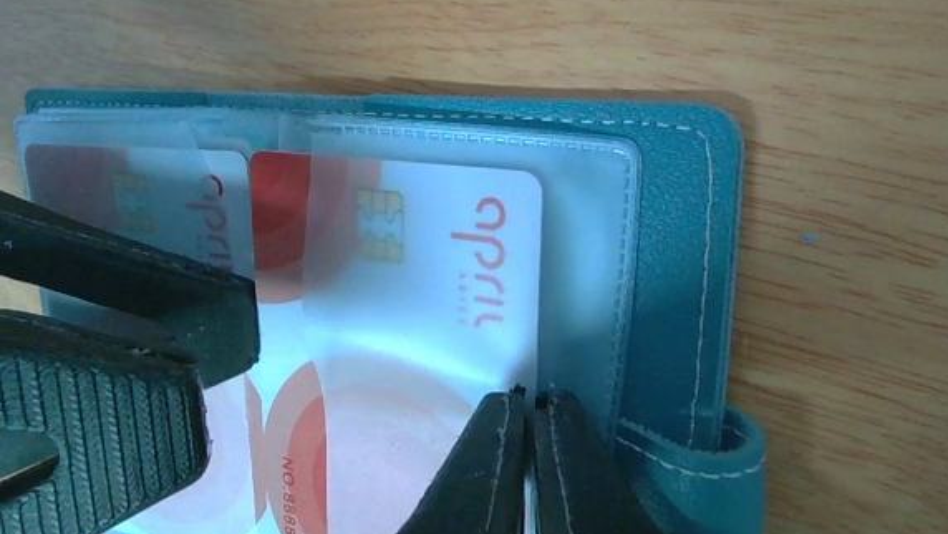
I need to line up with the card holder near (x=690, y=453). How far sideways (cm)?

right by 2.1

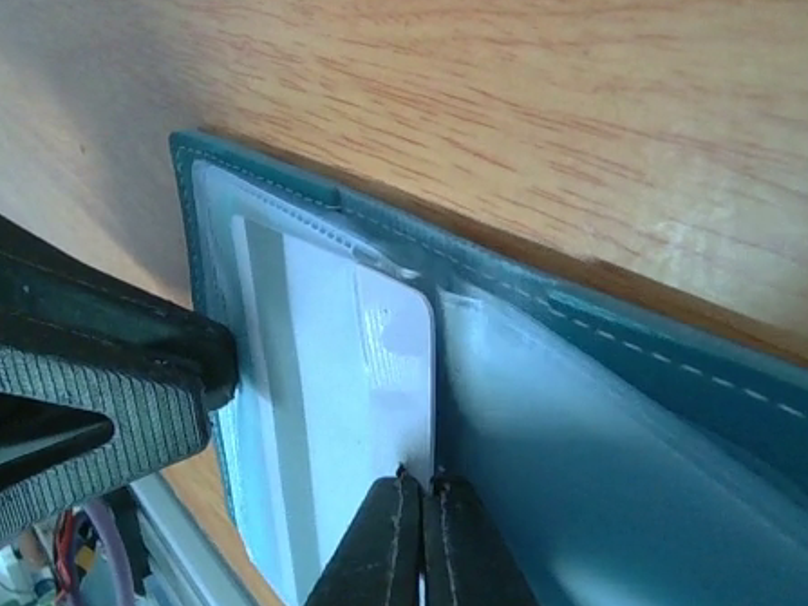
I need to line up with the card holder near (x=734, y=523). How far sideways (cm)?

right by 2.9

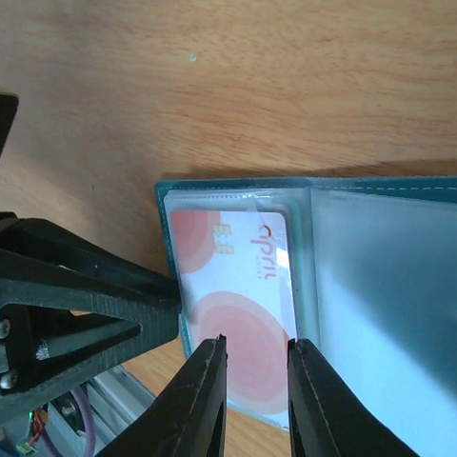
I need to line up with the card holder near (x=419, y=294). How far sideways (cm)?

right by 4.3

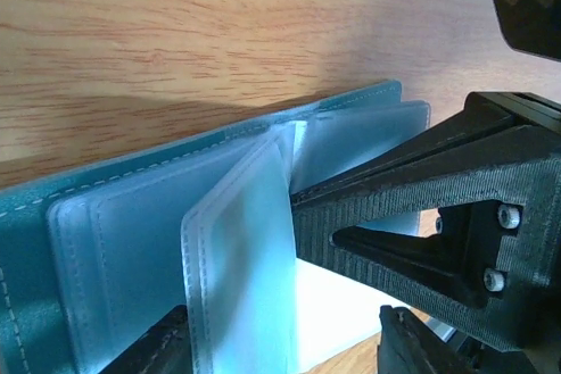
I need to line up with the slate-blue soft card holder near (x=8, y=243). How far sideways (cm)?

left by 5.0

